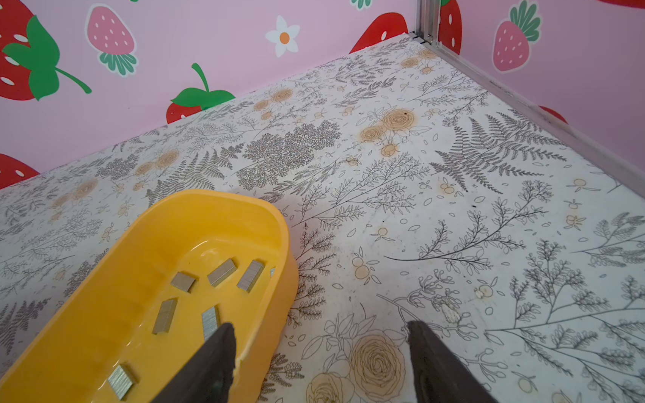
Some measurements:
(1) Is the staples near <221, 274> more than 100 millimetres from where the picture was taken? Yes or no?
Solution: Yes
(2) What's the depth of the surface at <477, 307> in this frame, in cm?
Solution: 19.1 centimetres
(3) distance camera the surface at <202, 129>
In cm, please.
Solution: 44.8 centimetres
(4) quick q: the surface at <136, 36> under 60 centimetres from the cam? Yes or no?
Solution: Yes
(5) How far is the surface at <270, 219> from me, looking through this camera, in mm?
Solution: 216 millimetres
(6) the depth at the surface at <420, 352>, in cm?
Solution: 8.5 centimetres
